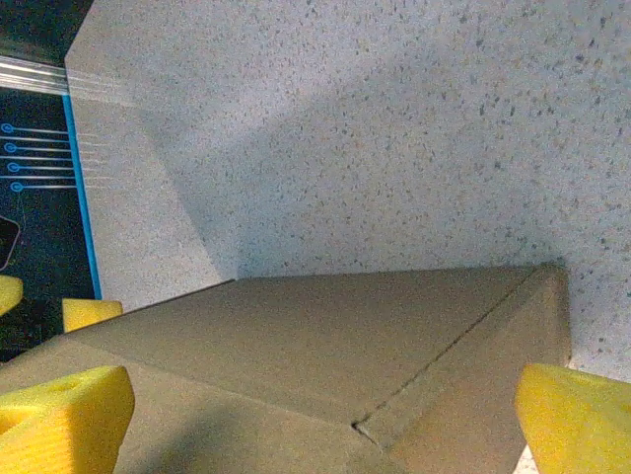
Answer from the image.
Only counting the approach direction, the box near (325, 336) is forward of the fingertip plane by 47 mm.
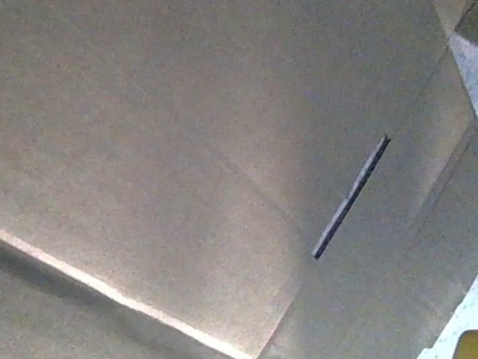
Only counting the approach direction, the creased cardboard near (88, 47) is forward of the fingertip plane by 51 mm.
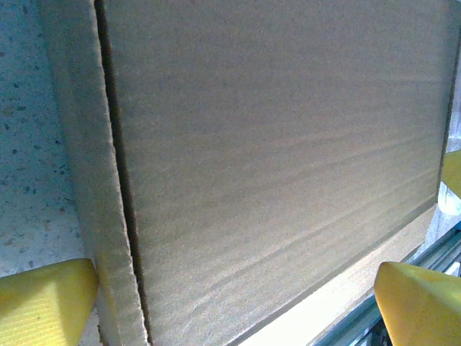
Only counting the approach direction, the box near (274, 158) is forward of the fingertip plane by 73 mm.
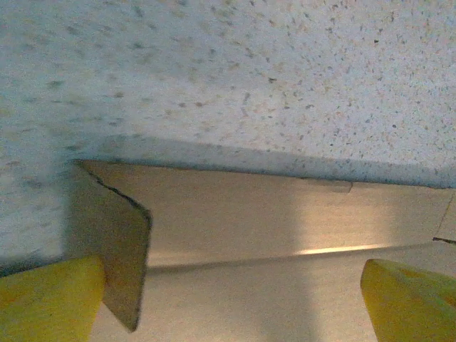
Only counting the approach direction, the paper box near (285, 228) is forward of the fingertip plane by 68 mm.
